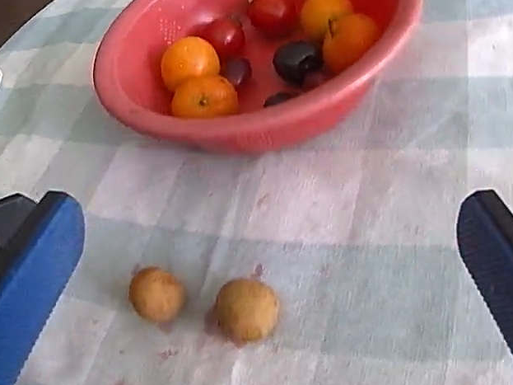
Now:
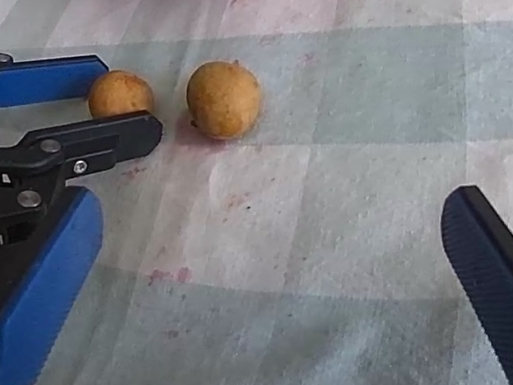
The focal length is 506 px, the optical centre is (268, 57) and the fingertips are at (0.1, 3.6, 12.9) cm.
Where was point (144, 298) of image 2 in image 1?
out of view
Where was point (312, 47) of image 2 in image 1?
[327, 259]
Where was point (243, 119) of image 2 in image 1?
[262, 331]
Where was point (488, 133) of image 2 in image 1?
[468, 355]
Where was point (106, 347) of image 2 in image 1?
out of view
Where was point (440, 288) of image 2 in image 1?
out of view
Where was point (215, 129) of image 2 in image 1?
[239, 337]
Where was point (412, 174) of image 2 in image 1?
out of view
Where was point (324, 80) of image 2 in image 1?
[336, 293]
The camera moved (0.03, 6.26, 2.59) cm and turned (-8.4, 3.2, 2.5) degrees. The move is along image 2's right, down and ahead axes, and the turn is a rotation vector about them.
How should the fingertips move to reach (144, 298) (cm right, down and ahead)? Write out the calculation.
Match in image 1: out of view, so can't triangulate
Depth by eye ~ 15.2 cm
Right of the camera ~ -4.1 cm
Down from the camera ~ 8.1 cm
From the fingertips = (right, down, depth) - fingertips = (-4.1, 8.1, 15.2) - (0.1, 3.6, 12.9) = (-4.2, 4.5, 2.3) cm
Between the fingers? no
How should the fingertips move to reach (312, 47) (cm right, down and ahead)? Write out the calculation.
Match in image 1: (327, 259)
Lens distortion: too large to triangulate
Depth by eye ~ 20.3 cm
Right of the camera = (x - centre x) * depth / focal length = (312 - 268) * 20.3 / 506 = 1.8 cm
Down from the camera = (y - centre y) * depth / focal length = (47 - 57) * 20.3 / 506 = -0.4 cm
From the fingertips = (right, down, depth) - fingertips = (1.8, -0.4, 20.3) - (0.1, 3.6, 12.9) = (1.7, -4.0, 7.4) cm
Between the fingers? no
